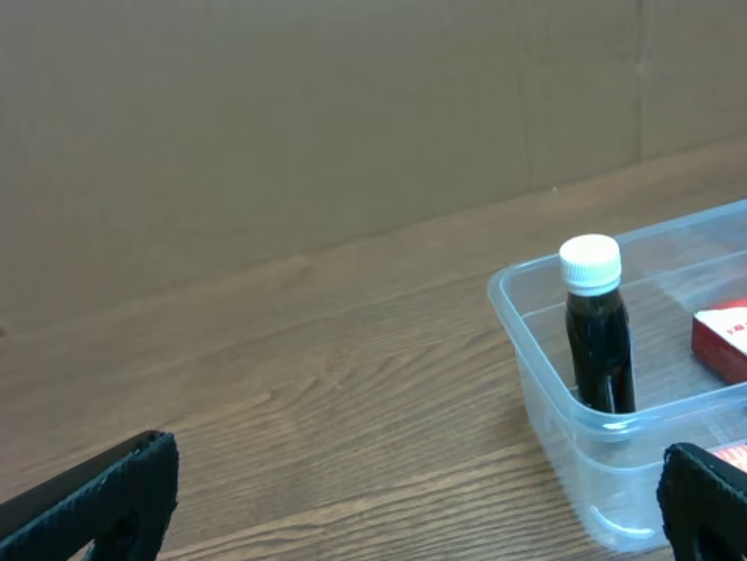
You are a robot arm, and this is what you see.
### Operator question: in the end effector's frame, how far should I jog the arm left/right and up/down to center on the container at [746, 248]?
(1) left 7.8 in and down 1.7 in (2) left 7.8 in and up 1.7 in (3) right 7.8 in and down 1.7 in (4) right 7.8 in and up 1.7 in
(3) right 7.8 in and down 1.7 in

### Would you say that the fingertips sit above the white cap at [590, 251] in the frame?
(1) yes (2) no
(2) no

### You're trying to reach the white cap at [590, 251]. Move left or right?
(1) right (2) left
(1) right

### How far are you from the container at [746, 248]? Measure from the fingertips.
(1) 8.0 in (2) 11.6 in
(2) 11.6 in

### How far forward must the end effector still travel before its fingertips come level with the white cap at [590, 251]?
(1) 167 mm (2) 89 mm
(1) 167 mm

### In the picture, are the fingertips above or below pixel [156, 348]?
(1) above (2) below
(2) below

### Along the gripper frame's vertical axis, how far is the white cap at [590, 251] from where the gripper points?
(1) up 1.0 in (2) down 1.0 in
(2) down 1.0 in

